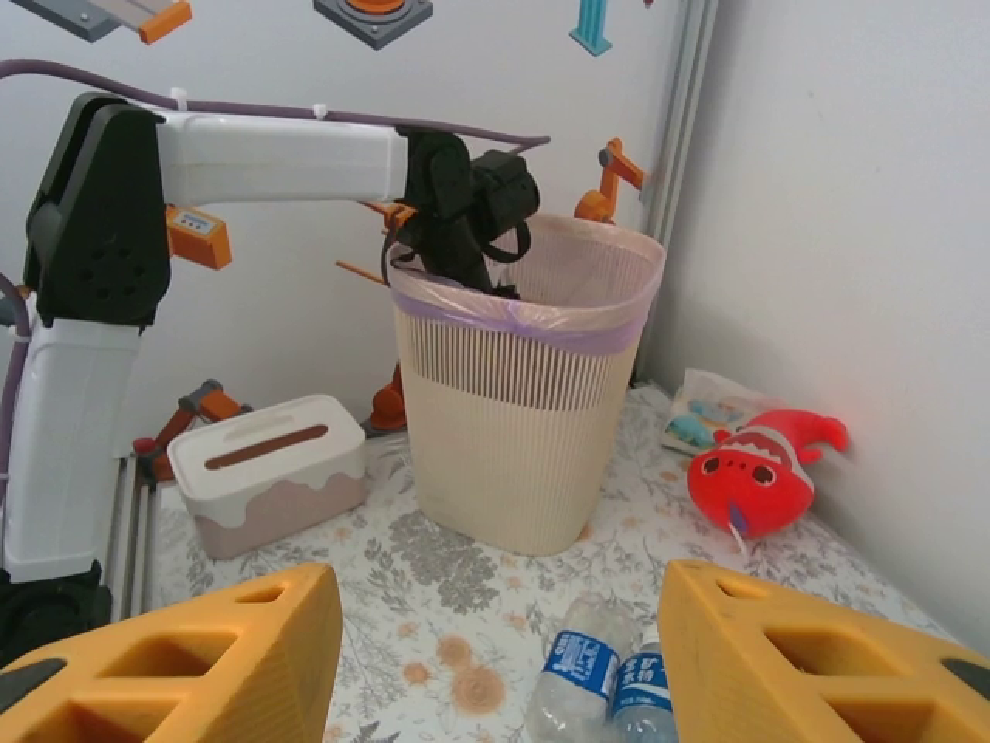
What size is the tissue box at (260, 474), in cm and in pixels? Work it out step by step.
True size ≈ 18.6 cm
Endpoints: (186, 503), (364, 435)
Size in pixels = √((364 − 186)² + (503 − 435)²) = 191 px
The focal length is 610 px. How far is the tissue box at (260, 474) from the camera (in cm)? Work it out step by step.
Distance = focal length × true size ÷ size in pixels = 610 × 18.6 ÷ 191 = 59.4 cm
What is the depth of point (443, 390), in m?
0.552
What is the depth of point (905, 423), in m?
0.656
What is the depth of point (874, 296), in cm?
66.7
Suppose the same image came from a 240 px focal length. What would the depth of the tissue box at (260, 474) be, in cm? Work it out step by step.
Distance = focal length × true size ÷ size in pixels = 240 × 18.6 ÷ 191 = 23.4 cm
